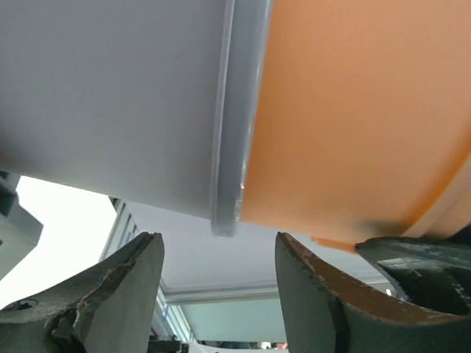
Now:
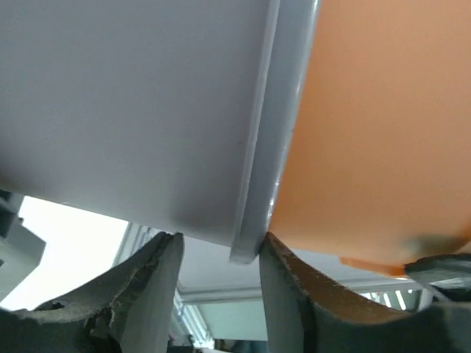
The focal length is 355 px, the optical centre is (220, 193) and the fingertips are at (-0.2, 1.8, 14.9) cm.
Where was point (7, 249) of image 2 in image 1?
[8, 229]
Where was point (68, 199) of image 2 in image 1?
[65, 180]
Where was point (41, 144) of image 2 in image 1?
[45, 127]
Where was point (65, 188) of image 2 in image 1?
[64, 170]
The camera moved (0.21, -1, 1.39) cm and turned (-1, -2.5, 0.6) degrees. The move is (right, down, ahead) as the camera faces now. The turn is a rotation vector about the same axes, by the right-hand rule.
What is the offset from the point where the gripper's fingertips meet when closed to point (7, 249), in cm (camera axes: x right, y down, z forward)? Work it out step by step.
Same point in image 1: (8, 229)
Lens distortion: small
Without the rotation = (8, 229) rotated by (1, 2.5, -0.6) degrees = (29, 224)
Parallax in y = 224 − 249 = -25 px
Pixels from centre = 224 − 193 = 31 px
Depth = (focal length × move down − pixels from centre × move ahead) / parallax = (355 × (-1) − 31 × 1.39) / (-25) = (-355 − 43.09) / (-25) = -398.09 / (-25) = 15.9 cm
Right of the camera = (x − centre x) × depth / focal length = (7 − 220) × 15.9 / 355 = -9.5 cm
Down from the camera = (y − centre y) × depth / focal length = (249 − 193) × 15.9 / 355 = 2.5 cm
Offset = (right, down, depth) − fingertips = (-9.5, 2.5, 15.9) − (-0.2, 1.8, 14.9) = (-9.3, 0.7, 1.0) cm
Would the fingertips close on that exact spot? no
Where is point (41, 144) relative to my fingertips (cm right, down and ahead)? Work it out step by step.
Same point in image 1: (45, 127)
Lens distortion: small
Without the rotation = (45, 127) rotated by (1, 2.5, -0.6) degrees = (63, 124)
Parallax in x = 63 − 41 = 22 px
Pixels from centre = 63 − 220 = -157 px
Depth = (focal length × move right − pixels from centre × move ahead) / parallax = (355 × 0.21 − (-157) × 1.39) / 22 = (74.55 − (-218.23)) / 22 = 292.78 / 22 = 13.3 cm
Right of the camera = (x − centre x) × depth / focal length = (41 − 220) × 13.3 / 355 = -6.7 cm
Down from the camera = (y − centre y) × depth / focal length = (144 − 193) × 13.3 / 355 = -1.8 cm
Offset = (right, down, depth) − fingertips = (-6.7, -1.8, 13.3) − (-0.2, 1.8, 14.9) = (-6.5, -3.6, -1.6) cm
Would the fingertips close on that exact spot? no
